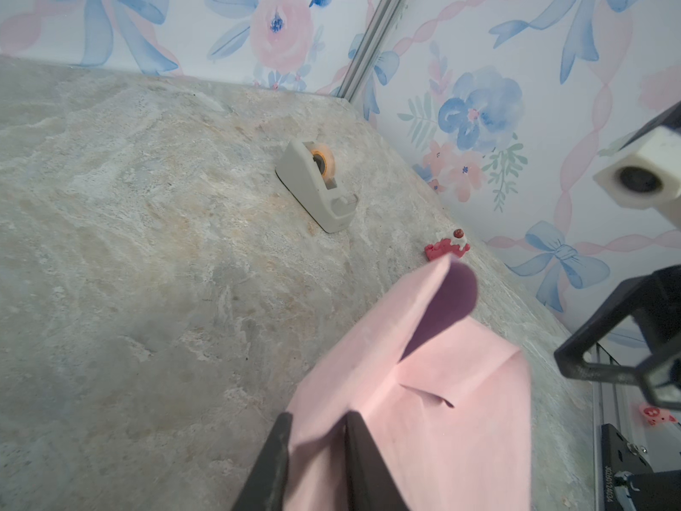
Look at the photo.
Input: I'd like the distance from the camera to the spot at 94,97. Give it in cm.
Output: 29.6
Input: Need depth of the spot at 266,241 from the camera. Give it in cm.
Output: 30.2
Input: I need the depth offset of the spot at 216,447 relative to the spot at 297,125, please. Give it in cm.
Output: -31.9
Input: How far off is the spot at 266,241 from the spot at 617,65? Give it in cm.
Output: 60.3
